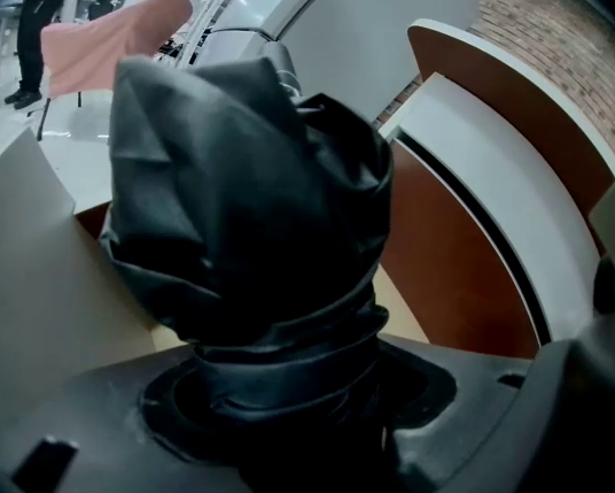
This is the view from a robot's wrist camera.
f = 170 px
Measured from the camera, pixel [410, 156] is 6.5 in away.
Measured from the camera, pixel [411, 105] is 5.5 in away.
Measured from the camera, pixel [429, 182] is 6.3 in away.
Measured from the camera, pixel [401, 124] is 6.0 in away.
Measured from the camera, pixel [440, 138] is 5.3 in away.
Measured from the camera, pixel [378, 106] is 20.5 in away.
